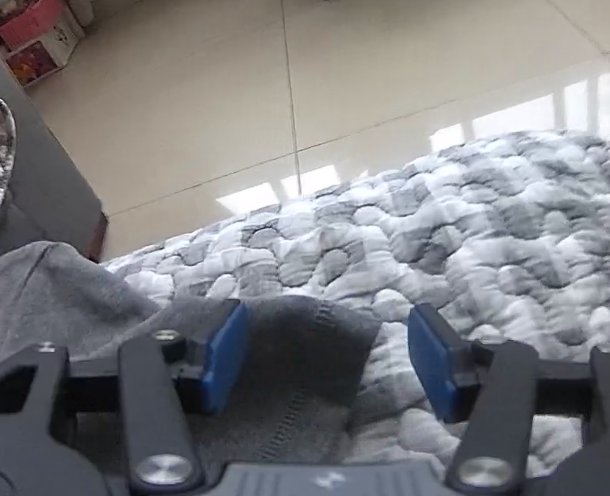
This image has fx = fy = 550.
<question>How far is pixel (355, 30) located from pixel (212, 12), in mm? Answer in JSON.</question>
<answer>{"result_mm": 592}</answer>
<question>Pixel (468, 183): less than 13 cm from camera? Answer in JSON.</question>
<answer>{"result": false}</answer>
